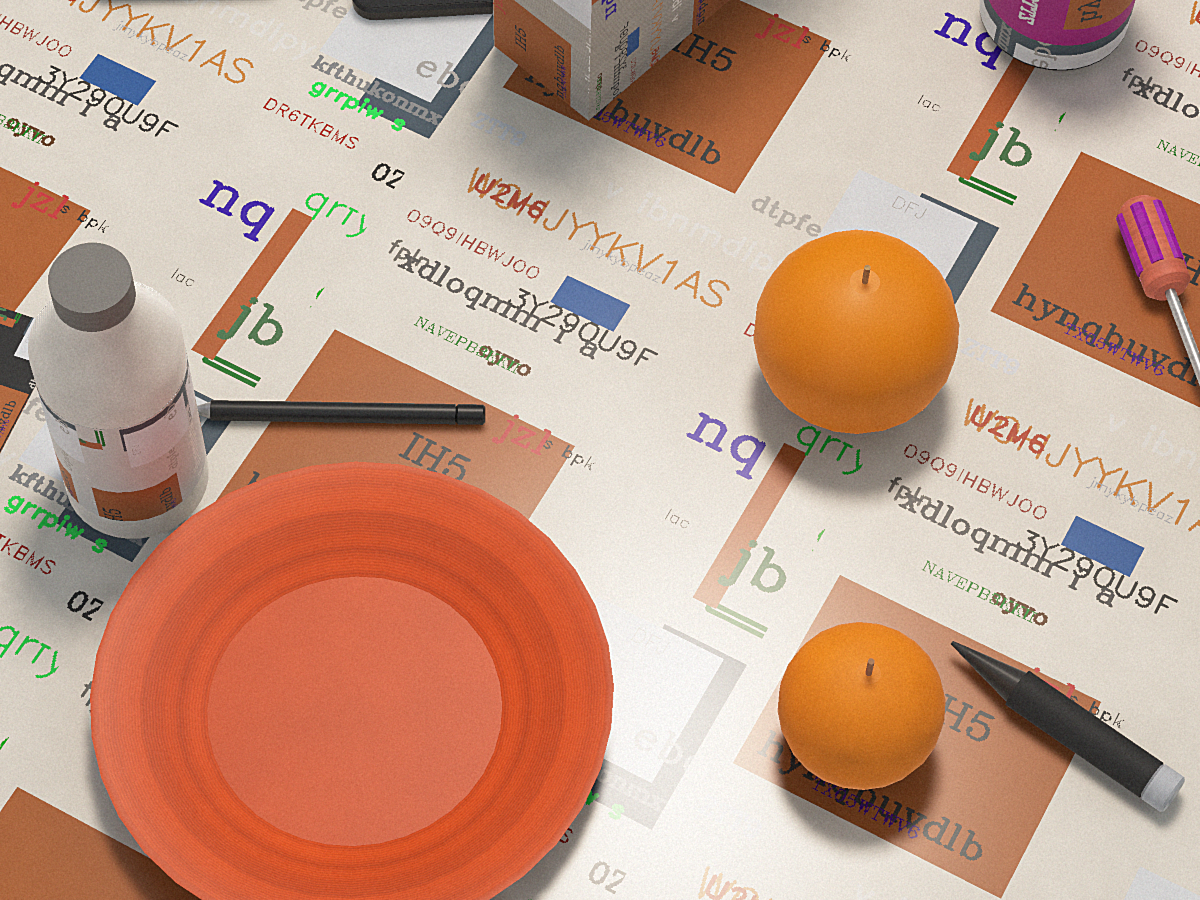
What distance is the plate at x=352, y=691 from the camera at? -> 46.1 inches.
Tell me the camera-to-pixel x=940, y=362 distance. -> 46.9 inches.
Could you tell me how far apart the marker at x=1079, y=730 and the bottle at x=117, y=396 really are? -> 15.1 inches.
